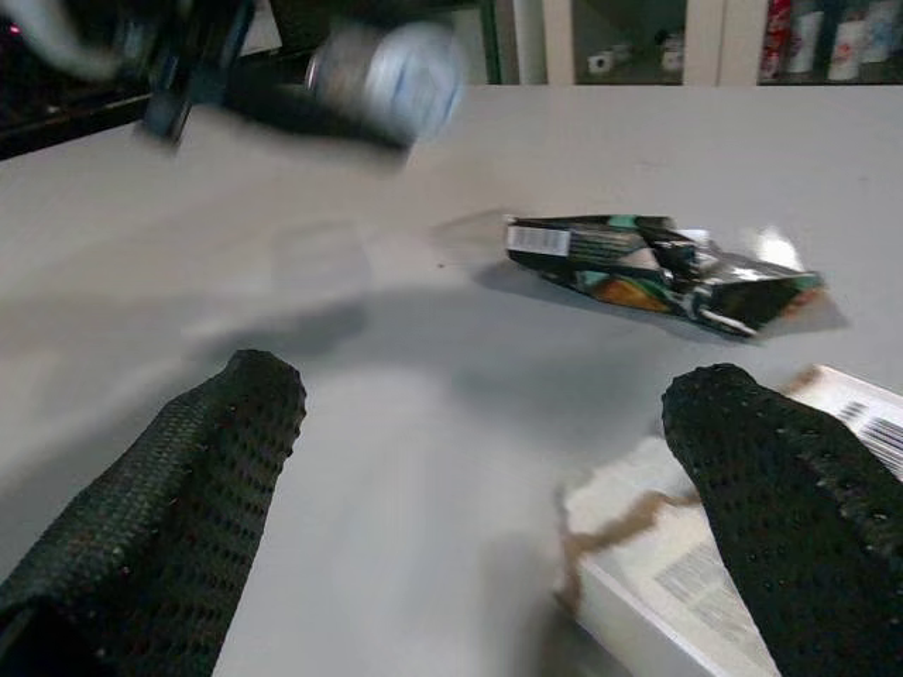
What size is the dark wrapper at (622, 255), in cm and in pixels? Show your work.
Physical span ~ 12.4 cm
Edge pixels: (509, 227), (804, 302)
Span in the image = sqrt((804 - 509)**2 + (302 - 227)**2) = 304 px
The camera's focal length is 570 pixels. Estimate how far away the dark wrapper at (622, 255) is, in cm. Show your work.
Distance = focal length * physical span / span in the image = 570 * 12.4 / 304 = 23.2 cm
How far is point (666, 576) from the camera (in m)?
0.126
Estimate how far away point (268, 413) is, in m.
0.087
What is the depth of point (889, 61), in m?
0.816
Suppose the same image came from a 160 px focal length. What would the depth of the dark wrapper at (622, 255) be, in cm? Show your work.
Distance = focal length * physical span / span in the image = 160 * 12.4 / 304 = 6.5 cm
